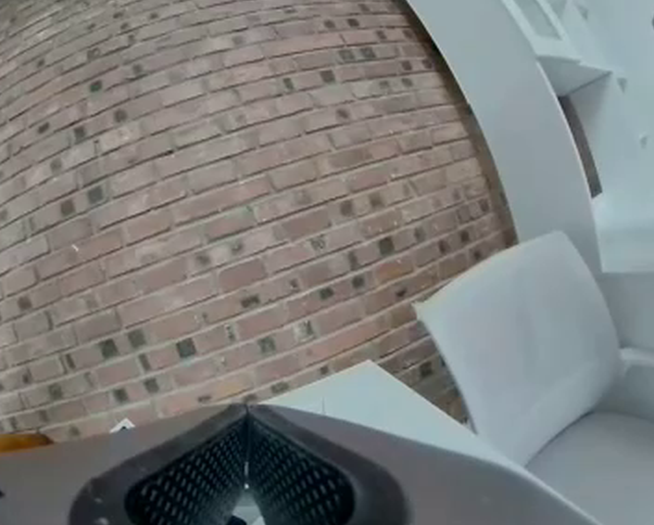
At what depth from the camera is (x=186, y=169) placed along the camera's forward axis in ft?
1.88

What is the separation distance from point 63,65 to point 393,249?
104.0cm

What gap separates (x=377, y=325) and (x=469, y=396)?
0.32 meters

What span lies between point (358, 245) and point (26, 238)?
83.7cm

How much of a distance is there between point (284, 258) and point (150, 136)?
44.0 centimetres

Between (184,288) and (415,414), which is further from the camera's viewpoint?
(184,288)

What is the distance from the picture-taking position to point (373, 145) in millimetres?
738

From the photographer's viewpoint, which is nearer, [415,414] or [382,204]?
[415,414]

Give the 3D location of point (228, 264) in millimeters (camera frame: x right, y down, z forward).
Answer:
(-218, 3, 602)

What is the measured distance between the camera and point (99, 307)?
1.618 ft

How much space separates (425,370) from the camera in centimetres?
77.5

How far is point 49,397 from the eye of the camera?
1.409 feet

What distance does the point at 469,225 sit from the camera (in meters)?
0.84

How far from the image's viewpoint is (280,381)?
0.64 m

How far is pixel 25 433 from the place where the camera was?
0.39 metres

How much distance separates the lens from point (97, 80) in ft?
1.62

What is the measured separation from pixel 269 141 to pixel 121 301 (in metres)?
0.52

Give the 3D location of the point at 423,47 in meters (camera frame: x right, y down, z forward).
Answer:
(0.359, -0.701, 0.833)

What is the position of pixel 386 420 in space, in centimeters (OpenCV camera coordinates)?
(10.5, 24.8, 42.7)

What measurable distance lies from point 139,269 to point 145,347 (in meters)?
0.18

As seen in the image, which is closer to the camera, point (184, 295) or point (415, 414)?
point (415, 414)
